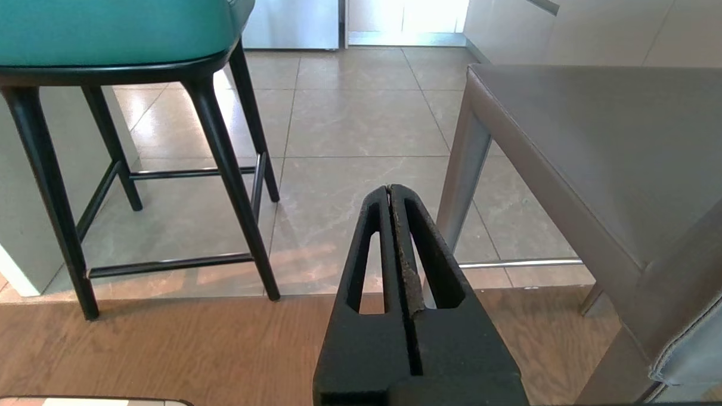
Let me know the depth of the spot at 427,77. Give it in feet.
7

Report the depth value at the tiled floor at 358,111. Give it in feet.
6

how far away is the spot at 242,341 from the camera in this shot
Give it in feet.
3

